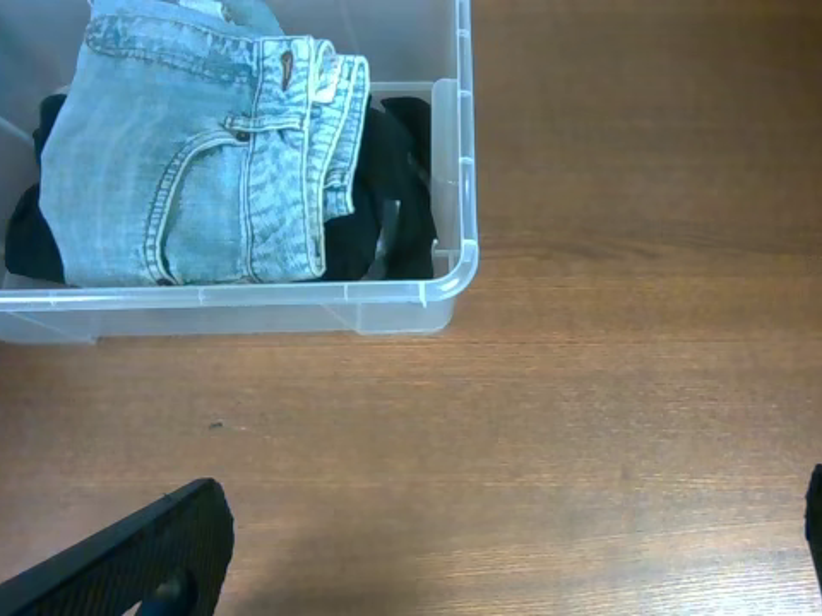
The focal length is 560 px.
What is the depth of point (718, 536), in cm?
40.2
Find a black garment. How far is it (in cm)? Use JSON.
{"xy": [31, 254], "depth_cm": 40.9}
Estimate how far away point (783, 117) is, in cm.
53.2
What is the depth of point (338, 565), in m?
0.384
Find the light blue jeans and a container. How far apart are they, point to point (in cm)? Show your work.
Light blue jeans: at (199, 156), depth ≈ 35.9 cm
Container: at (413, 33), depth ≈ 45.9 cm
Gap across the image ≈ 18.0 cm
Depth gap = 45.9 - 35.9 = 10.0 cm
Distance = √(gap across the image² + depth gap²) = √(18.0² + 10.0²) = 20.6 cm
